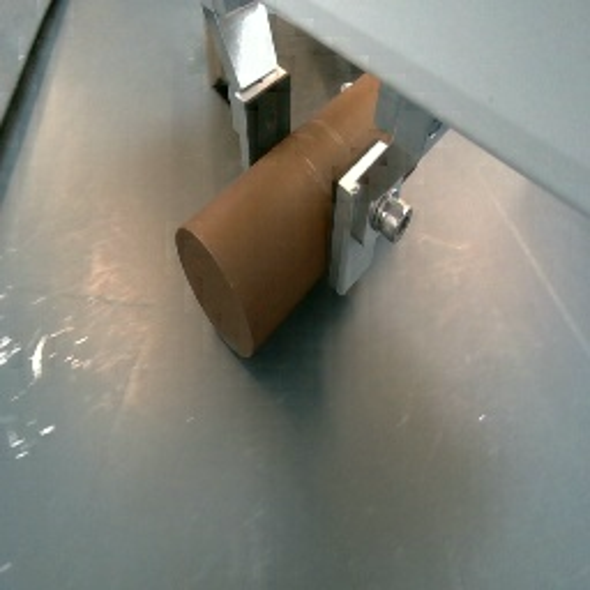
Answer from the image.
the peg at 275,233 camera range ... 12.4 cm
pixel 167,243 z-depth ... 16.5 cm
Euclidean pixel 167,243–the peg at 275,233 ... 6.6 cm
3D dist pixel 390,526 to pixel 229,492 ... 5.1 cm
